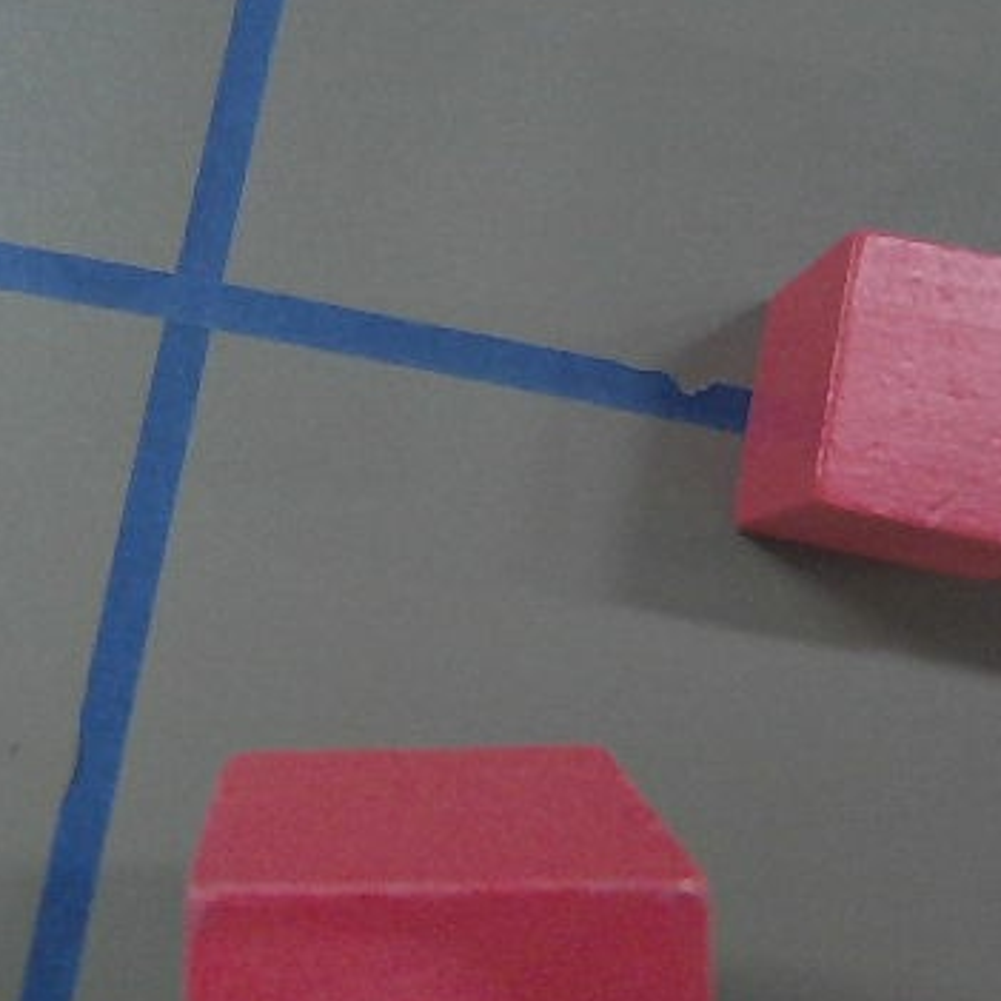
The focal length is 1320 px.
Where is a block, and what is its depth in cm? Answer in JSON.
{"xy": [420, 911], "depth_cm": 13.1}
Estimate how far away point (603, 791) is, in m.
0.159
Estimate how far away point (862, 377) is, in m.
0.223
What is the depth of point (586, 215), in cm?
27.9
